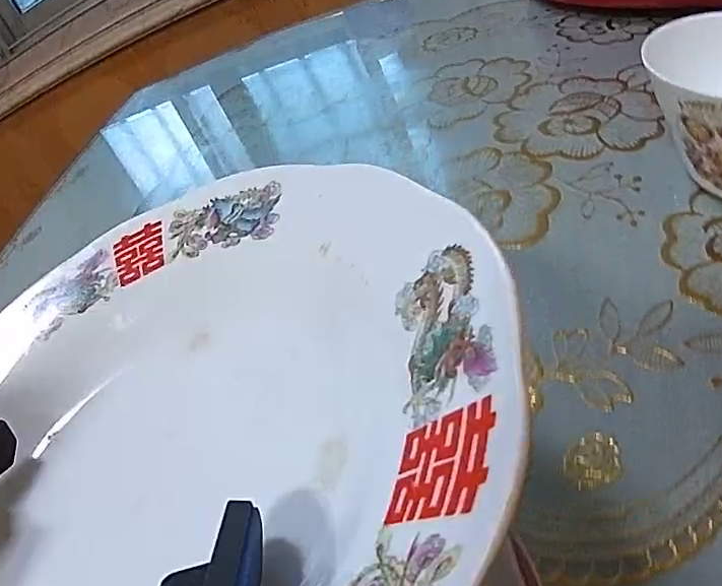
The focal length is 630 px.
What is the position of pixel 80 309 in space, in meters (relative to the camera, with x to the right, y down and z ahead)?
(-0.095, 0.004, 0.198)

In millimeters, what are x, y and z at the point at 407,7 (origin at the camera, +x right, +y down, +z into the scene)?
(59, -336, 681)

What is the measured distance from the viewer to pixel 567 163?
0.33 meters

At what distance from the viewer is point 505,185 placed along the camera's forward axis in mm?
335

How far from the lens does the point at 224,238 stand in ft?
0.62

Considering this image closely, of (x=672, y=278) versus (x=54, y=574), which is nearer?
(x=54, y=574)

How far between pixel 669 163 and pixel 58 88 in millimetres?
1654

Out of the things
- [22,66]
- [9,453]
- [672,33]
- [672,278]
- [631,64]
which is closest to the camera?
[9,453]

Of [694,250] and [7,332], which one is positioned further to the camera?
[694,250]

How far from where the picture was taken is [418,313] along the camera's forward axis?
12.7 cm

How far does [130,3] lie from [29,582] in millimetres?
1550

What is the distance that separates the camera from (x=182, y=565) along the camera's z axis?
137 millimetres

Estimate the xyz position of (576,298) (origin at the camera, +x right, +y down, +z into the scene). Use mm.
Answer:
(91, 1, 254)

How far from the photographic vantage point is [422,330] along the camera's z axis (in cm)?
12.3

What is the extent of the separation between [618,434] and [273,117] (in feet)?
1.44

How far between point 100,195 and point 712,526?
586mm

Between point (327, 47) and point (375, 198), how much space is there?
22.18 inches

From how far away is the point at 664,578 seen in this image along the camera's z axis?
0.16m

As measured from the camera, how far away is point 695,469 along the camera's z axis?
17.8 centimetres

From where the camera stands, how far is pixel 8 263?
56.3 centimetres

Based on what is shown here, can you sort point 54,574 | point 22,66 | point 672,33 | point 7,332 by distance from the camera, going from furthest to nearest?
point 22,66, point 672,33, point 7,332, point 54,574

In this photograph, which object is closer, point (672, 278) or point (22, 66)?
point (672, 278)

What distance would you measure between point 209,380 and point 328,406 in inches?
1.77
